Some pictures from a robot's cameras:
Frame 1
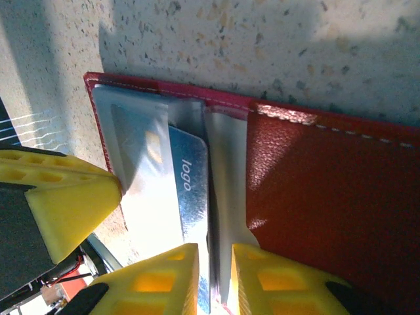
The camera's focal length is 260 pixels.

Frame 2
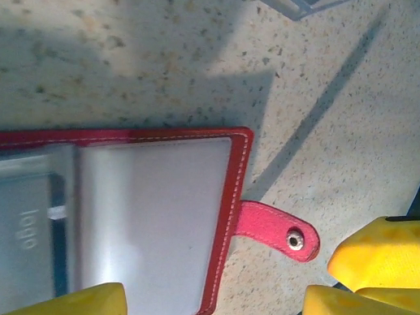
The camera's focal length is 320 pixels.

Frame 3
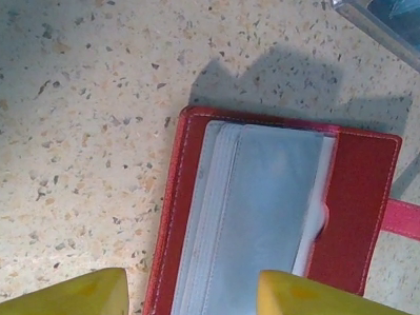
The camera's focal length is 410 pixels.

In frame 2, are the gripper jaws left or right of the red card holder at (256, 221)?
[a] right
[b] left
b
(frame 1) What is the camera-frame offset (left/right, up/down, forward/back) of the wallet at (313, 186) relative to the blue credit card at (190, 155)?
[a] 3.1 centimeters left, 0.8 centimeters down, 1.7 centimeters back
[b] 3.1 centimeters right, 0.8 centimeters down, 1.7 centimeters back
b
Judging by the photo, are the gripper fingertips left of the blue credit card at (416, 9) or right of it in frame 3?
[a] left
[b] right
a
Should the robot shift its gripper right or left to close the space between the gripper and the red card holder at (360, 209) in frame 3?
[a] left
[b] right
b
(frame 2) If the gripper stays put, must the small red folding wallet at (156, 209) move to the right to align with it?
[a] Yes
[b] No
a
